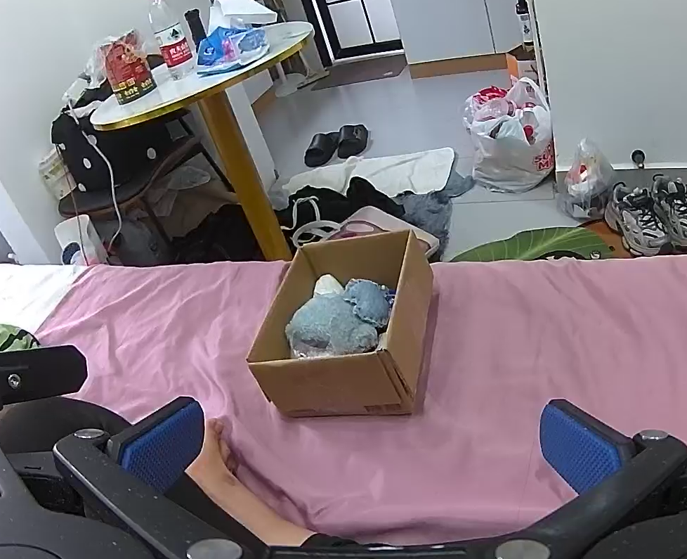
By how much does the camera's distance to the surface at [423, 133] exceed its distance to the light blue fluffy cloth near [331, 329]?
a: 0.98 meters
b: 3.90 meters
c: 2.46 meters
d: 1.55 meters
d: 1.55 meters
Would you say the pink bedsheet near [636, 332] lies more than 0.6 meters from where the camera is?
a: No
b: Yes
a: No
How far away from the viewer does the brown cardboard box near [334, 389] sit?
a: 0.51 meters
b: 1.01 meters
a: 0.51 meters
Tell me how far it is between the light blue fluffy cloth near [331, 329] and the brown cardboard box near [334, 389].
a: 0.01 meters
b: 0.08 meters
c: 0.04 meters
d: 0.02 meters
b: 0.08 meters
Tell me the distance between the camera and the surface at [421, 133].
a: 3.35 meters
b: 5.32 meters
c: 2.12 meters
c: 2.12 meters
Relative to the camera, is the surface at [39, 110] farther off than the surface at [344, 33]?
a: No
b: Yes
a: No
